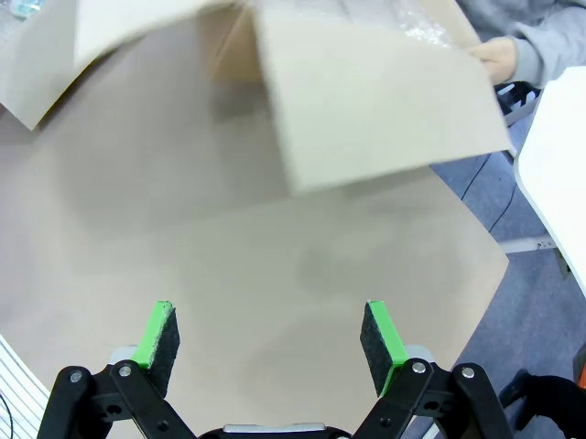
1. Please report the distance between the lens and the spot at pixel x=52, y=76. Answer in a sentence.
The range from the camera to the spot at pixel x=52, y=76 is 32.9 centimetres.
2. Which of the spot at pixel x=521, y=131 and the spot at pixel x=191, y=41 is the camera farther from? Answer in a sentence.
Comparing the spot at pixel x=191, y=41 and the spot at pixel x=521, y=131, the more distant object is the spot at pixel x=521, y=131.
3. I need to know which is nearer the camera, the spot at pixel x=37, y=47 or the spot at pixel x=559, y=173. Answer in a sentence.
Comparing the spot at pixel x=37, y=47 with the spot at pixel x=559, y=173, the nearer to the camera is the spot at pixel x=37, y=47.
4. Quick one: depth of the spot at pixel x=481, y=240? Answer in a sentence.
Relative to the camera, the spot at pixel x=481, y=240 sits at a depth of 47.0 centimetres.
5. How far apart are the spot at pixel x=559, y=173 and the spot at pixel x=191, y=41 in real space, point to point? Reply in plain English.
Straight-line distance, the spot at pixel x=559, y=173 to the spot at pixel x=191, y=41: 77.6 centimetres.
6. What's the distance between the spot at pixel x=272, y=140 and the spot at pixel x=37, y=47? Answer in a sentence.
Measured in 3D, the distance from the spot at pixel x=272, y=140 to the spot at pixel x=37, y=47 is 34.0 centimetres.
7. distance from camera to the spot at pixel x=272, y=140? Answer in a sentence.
The spot at pixel x=272, y=140 has a depth from the camera of 41.8 centimetres.
